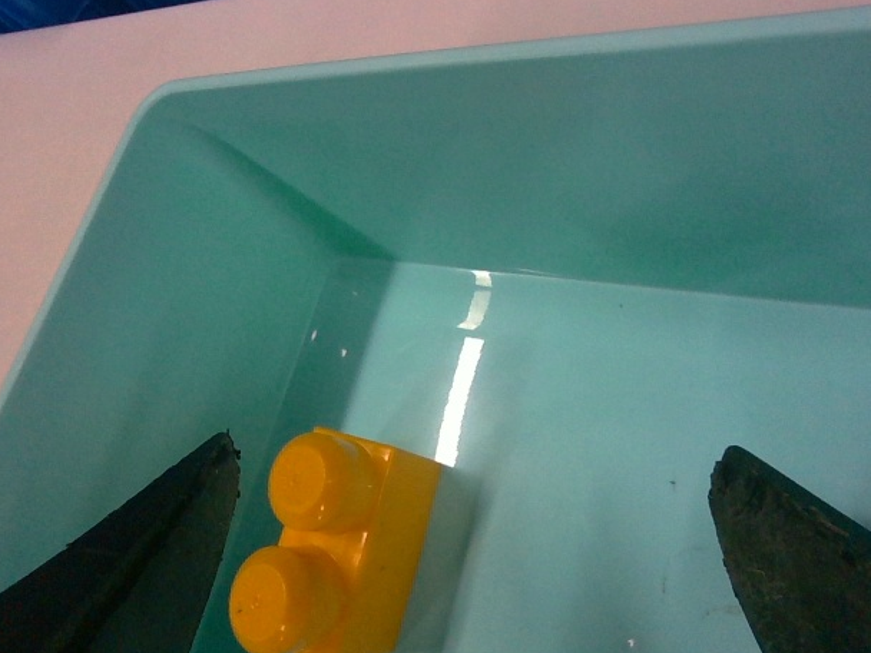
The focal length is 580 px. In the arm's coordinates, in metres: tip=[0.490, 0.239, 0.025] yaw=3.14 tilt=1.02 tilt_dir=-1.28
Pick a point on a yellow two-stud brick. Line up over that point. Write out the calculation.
Yellow two-stud brick: at (338, 542)
Where the gripper would land: (576, 520)
Error right in the picture ≈ -0.059 m
Error up in the picture ≈ -0.008 m
Picture right, in the arm's axes = (cos(yaw), sin(yaw)) = (cos(3.14), sin(3.14)) = (-1.000, 0.002)
Picture up, in the arm's axes = (-sin(yaw), cos(yaw)) = (-0.002, -1.000)
Move = error right * picture right + error up * picture up = -0.059 * (-1.000, 0.002) + (-0.008) * (-0.002, -1.000) = (0.059, 0.008) m
Target = tip + move = (0.490, 0.239) + (0.059, 0.008) = (0.549, 0.247) m
Distance to move = sqrt(0.059^2 + 0.008^2) = 0.060 m
Lined up to begin with (within 0.02 m)? 0.060 >= 0.02, so no
